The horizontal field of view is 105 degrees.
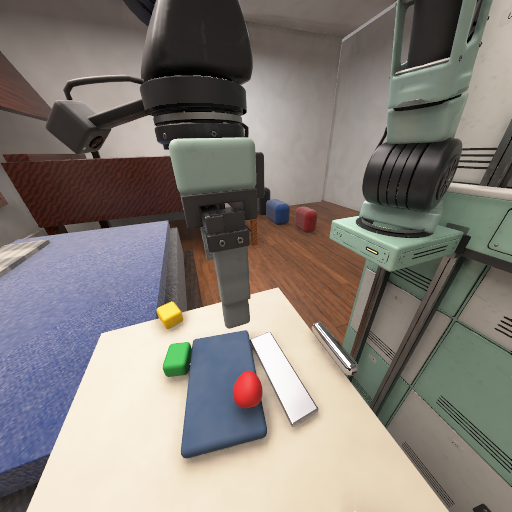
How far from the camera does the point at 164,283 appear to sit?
105.6 centimetres

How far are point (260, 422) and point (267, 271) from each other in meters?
1.841

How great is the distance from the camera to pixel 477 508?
19.67 inches

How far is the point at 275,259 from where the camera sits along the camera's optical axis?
2.366m

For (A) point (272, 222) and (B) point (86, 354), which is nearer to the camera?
(B) point (86, 354)

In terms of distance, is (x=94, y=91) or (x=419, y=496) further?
(x=94, y=91)

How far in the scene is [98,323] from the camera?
0.731 m

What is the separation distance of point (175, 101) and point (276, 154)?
4.425m

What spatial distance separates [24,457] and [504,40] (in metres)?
1.214

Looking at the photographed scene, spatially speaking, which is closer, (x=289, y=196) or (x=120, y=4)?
(x=120, y=4)

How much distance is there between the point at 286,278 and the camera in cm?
200.8

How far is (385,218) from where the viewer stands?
416mm

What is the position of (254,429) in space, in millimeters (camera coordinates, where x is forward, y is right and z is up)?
(294, -2, -265)

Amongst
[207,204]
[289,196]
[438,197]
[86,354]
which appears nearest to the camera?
[207,204]

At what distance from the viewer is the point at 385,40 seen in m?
2.972

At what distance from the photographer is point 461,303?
45.2cm

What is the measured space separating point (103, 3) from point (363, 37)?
3.896 meters

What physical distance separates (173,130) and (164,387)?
1.431 feet

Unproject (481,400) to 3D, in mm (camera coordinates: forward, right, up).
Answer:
(450, 528, -339)

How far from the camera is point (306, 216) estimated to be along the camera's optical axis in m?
2.910

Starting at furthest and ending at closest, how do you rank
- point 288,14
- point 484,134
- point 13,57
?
1. point 288,14
2. point 13,57
3. point 484,134

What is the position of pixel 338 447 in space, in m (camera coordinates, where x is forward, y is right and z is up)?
(0.290, 0.124, -0.288)

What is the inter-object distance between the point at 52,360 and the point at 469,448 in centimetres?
120.1
